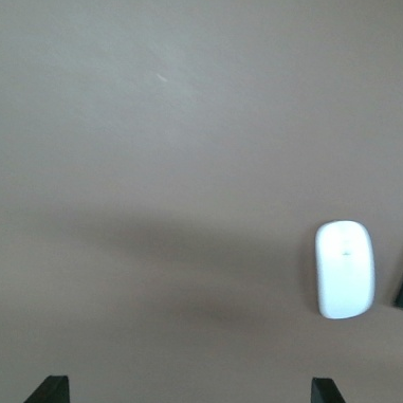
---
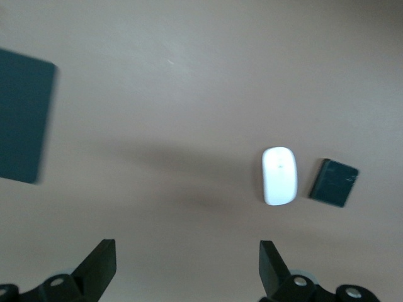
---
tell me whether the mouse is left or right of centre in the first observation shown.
right
